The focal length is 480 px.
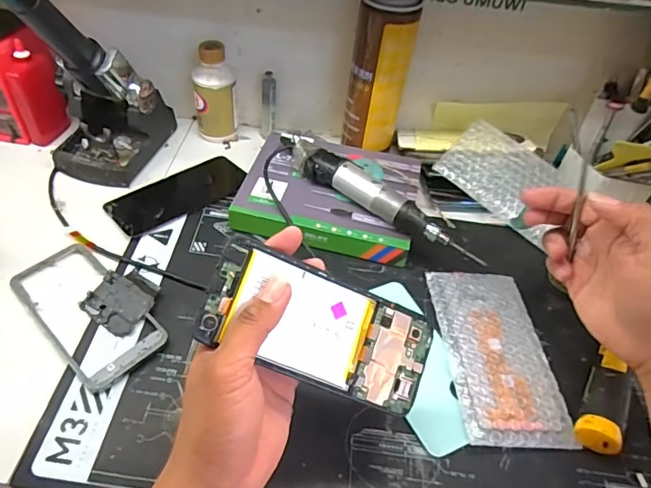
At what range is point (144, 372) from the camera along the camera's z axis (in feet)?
1.318

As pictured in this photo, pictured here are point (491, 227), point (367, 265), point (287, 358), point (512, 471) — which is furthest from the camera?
point (491, 227)

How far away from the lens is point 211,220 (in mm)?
529

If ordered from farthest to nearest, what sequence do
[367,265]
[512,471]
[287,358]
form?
[367,265], [512,471], [287,358]

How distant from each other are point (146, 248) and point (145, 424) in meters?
0.188

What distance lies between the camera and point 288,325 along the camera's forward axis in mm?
314

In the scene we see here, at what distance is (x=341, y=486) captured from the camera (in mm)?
358

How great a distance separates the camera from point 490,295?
48.3 centimetres

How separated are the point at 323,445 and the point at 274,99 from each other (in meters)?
0.417

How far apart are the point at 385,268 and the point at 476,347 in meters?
0.120

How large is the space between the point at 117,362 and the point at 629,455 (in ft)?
1.384

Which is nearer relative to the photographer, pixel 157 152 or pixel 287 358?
pixel 287 358

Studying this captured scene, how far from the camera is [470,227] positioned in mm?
558

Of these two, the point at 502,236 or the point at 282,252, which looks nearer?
the point at 282,252

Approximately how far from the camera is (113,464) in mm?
353

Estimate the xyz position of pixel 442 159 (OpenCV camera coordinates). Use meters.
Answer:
(0.136, -0.098, 0.571)

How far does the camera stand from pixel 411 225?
49.0 centimetres

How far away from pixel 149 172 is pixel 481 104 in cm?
42.0

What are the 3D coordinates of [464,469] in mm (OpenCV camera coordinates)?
(106, 173, 376)

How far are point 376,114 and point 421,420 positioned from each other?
34.2cm

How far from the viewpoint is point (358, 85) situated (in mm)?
556

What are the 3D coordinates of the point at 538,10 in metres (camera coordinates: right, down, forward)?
(0.227, -0.250, 0.531)
